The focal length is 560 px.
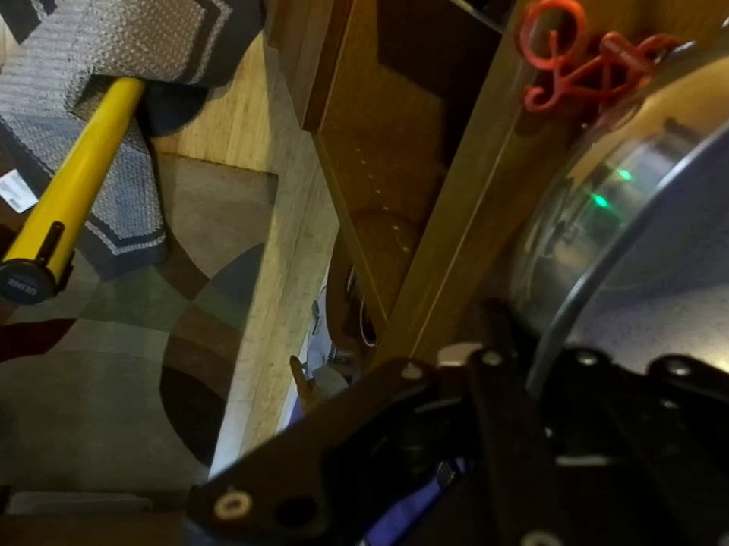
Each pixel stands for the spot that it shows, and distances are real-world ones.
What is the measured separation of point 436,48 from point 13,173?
1.48m

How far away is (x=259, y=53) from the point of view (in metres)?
1.60

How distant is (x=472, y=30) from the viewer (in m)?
0.52

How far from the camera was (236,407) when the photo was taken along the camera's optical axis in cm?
228.6

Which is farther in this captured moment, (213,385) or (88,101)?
(213,385)

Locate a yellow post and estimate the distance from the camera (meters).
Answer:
[74,182], 0.881 meters

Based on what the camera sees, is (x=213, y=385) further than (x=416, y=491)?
Yes

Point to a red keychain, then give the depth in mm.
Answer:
(620, 50), 170 mm

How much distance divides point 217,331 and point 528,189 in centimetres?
196.0

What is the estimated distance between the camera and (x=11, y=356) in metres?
1.96

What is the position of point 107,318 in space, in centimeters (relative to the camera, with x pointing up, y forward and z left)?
(-15.5, 193.8, 85.9)

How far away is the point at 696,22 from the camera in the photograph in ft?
0.57

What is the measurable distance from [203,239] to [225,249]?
77mm

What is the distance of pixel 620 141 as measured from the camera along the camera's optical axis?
0.12 m

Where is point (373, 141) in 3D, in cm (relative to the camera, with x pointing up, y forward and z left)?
(13.6, 57.7, -1.0)

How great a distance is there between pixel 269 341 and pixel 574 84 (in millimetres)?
2027

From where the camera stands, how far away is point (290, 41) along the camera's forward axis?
732mm

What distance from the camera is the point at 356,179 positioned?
1.590ft

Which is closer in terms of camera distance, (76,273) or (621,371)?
(621,371)
